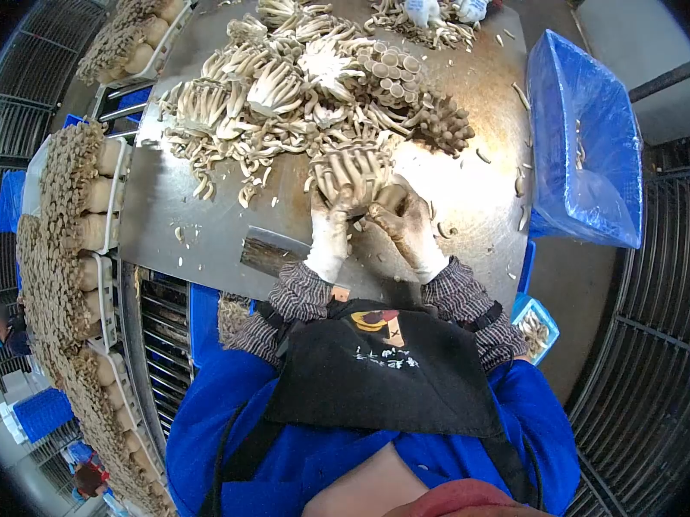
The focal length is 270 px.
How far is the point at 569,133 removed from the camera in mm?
397

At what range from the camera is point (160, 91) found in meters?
0.635

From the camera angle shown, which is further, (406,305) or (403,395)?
(406,305)

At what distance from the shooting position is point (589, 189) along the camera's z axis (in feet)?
1.392

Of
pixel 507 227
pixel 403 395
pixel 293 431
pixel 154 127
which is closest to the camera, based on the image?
pixel 293 431

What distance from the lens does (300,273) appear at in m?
0.412

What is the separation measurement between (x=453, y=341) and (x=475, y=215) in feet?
1.234

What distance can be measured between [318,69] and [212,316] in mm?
1446

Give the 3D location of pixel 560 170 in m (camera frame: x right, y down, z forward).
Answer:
(0.505, -0.206, 0.439)

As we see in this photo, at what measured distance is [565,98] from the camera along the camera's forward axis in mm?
391

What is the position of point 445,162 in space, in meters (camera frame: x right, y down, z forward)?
(0.248, -0.236, 0.586)

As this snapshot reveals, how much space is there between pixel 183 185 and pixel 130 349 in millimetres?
751

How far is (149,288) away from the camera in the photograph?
142.7cm

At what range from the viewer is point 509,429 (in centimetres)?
18.5

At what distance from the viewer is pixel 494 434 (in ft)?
0.598

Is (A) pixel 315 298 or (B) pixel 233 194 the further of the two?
(B) pixel 233 194

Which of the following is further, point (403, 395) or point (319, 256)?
point (319, 256)

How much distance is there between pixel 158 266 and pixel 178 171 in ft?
0.989

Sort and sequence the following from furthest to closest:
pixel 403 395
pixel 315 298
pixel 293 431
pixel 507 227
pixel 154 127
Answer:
pixel 154 127, pixel 507 227, pixel 315 298, pixel 403 395, pixel 293 431

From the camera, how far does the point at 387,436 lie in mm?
197

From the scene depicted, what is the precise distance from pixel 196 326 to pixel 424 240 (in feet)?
4.604

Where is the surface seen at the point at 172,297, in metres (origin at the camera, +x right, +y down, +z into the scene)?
(-1.038, 0.237, 1.336)

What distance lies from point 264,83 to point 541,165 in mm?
694
